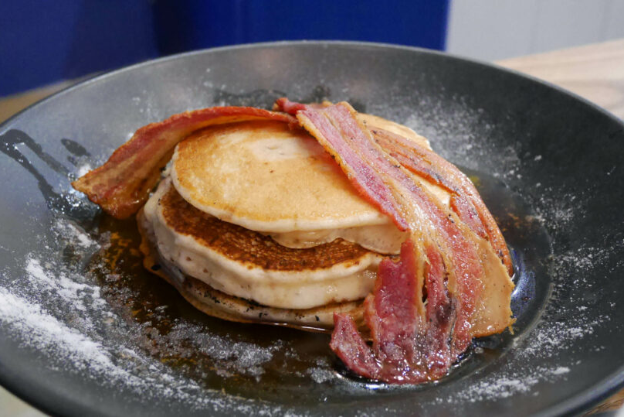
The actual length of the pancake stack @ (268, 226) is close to 13.4 cm.
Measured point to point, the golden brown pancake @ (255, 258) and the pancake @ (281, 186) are 2.8 cm apart.
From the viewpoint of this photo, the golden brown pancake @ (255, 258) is 28.5 cm away.
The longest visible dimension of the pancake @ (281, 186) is 10.2 cm.
